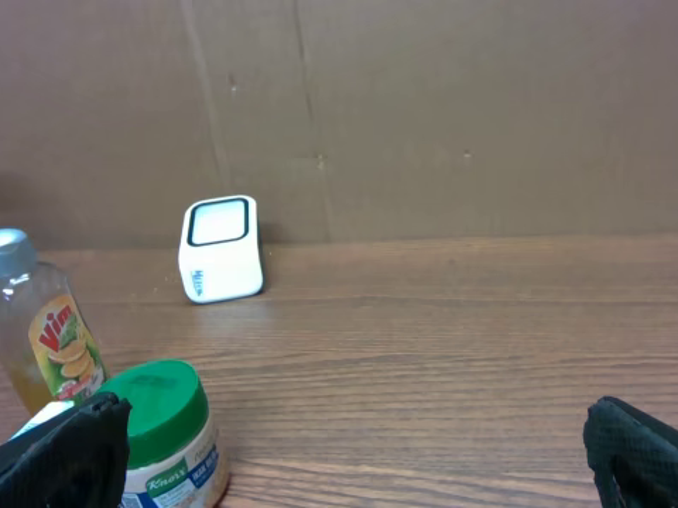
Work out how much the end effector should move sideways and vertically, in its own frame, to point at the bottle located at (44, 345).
23 cm left, 12 cm down
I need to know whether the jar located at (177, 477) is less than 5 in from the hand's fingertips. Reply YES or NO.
NO
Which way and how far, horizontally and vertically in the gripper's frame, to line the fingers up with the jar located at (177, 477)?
11 cm left, 15 cm down
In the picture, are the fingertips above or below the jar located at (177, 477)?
above
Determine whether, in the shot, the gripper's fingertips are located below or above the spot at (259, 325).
below
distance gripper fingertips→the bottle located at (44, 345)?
33 cm
